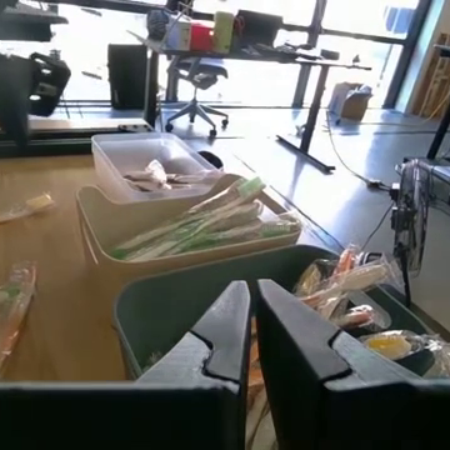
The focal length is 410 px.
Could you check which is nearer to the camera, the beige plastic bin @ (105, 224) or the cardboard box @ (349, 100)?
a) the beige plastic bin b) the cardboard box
a) the beige plastic bin
